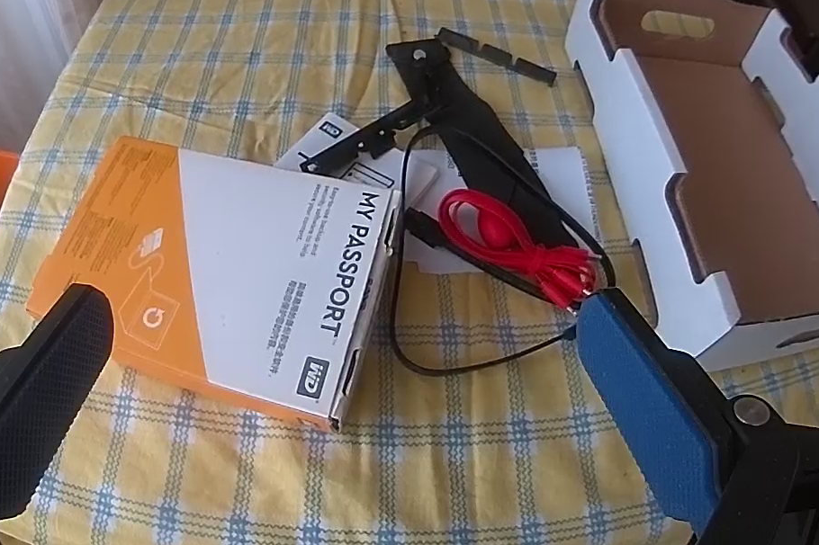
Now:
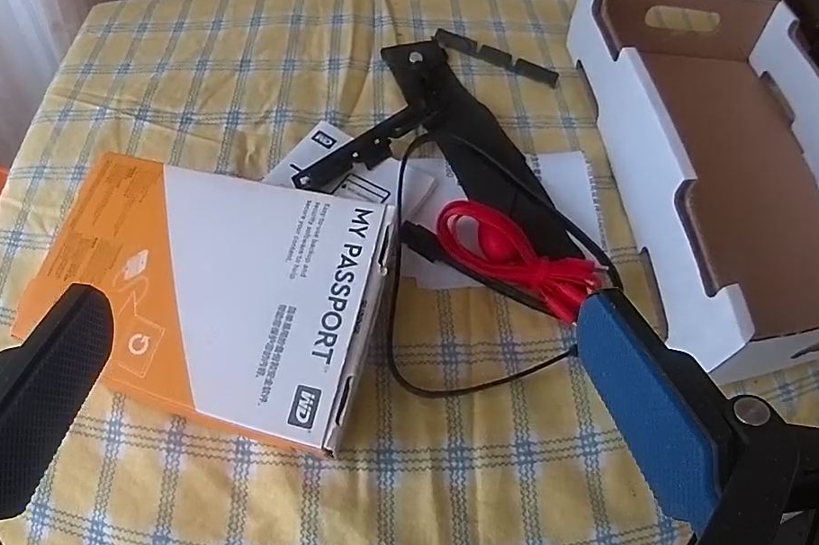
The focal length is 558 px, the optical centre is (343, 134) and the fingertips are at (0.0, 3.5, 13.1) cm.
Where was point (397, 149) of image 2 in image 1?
[400, 140]
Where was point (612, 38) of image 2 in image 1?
[609, 40]
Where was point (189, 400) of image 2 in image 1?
[201, 371]
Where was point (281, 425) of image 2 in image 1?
[290, 395]
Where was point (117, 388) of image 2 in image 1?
[130, 361]
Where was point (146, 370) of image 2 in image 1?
[160, 343]
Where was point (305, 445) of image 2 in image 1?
[312, 415]
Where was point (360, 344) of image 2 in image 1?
[366, 320]
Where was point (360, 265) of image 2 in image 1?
[367, 245]
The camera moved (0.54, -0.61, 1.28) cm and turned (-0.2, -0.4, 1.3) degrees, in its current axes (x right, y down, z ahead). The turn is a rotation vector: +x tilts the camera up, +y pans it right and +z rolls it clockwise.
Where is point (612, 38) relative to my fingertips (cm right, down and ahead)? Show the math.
Match in image 1: (609, 40)
Lens distortion: too large to triangulate
Depth ≈ 29.5 cm
Right of the camera ≈ 15.7 cm
Down from the camera ≈ -5.6 cm
From the fingertips = (right, down, depth) - fingertips = (15.7, -5.6, 29.5) - (0.0, 3.5, 13.1) = (15.7, -9.1, 16.4) cm
Between the fingers? no
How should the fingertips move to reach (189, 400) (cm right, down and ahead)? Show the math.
Match in image 1: (201, 371)
Lens distortion: too large to triangulate
Depth ≈ 17.5 cm
Right of the camera ≈ -5.4 cm
Down from the camera ≈ 9.4 cm
From the fingertips = (right, down, depth) - fingertips = (-5.4, 9.4, 17.5) - (0.0, 3.5, 13.1) = (-5.4, 5.9, 4.4) cm
Between the fingers? no
